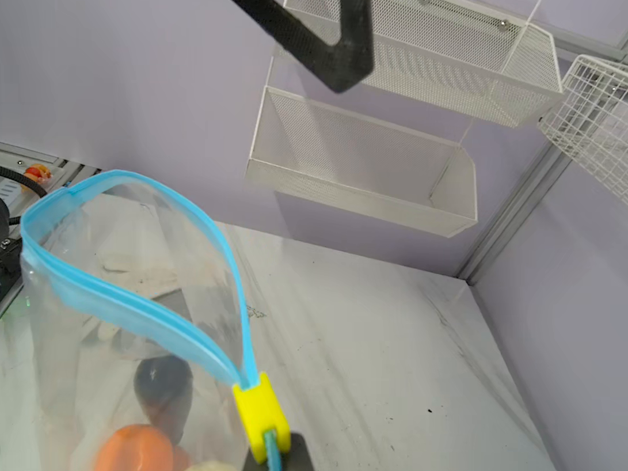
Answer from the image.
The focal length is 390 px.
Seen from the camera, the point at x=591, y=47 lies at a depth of 58 centimeters.
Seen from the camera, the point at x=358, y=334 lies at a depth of 59 centimeters.
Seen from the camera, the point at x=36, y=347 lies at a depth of 39 centimeters.
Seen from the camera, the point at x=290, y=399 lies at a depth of 47 centimeters.
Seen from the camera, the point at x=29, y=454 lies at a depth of 33 centimeters.
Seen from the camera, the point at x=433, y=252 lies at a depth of 80 centimeters.
